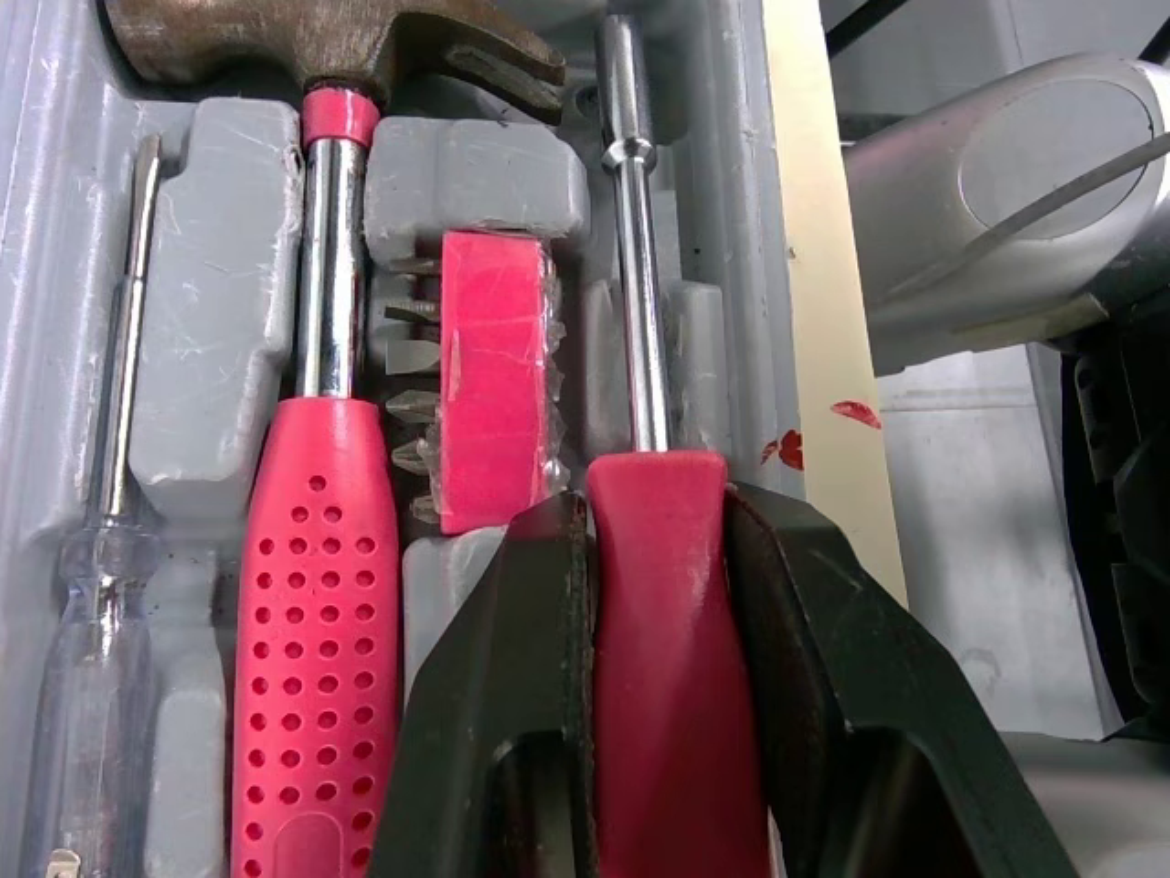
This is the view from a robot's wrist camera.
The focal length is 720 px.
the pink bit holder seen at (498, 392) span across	1.5 centimetres.
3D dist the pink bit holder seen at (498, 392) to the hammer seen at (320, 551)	3.4 centimetres.
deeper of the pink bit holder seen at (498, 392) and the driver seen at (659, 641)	The pink bit holder.
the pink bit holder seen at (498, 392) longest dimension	4.5 centimetres.
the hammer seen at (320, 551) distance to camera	9.8 centimetres.
